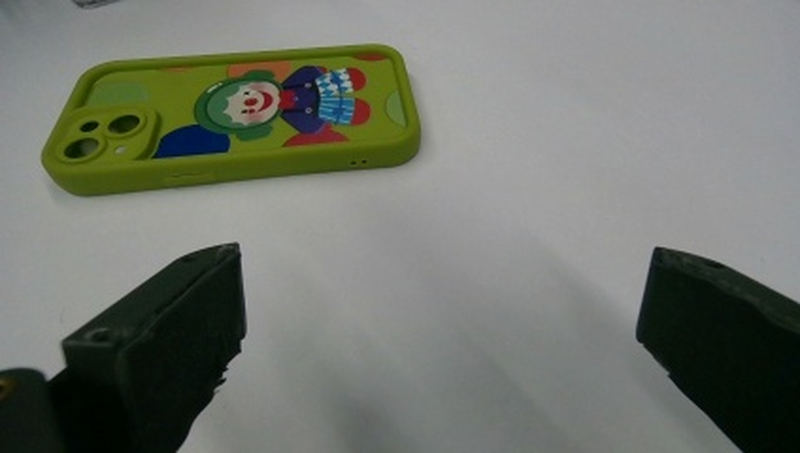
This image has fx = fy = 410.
The green clown phone case is at a depth of 17.6 centimetres.
Lengthwise, the green clown phone case comes in at around 14.9 centimetres.
